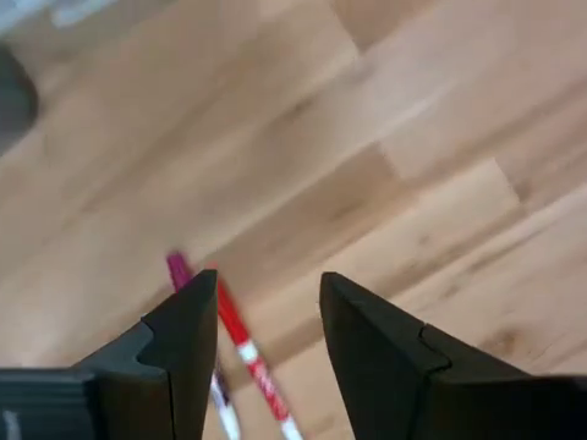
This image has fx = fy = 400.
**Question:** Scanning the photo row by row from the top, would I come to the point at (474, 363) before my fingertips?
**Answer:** nope

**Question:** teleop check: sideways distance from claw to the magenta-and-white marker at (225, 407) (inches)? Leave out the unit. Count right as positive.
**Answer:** -0.8

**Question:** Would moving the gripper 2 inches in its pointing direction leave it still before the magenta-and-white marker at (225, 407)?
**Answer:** yep

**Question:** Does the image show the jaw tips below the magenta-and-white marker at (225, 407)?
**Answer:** nope

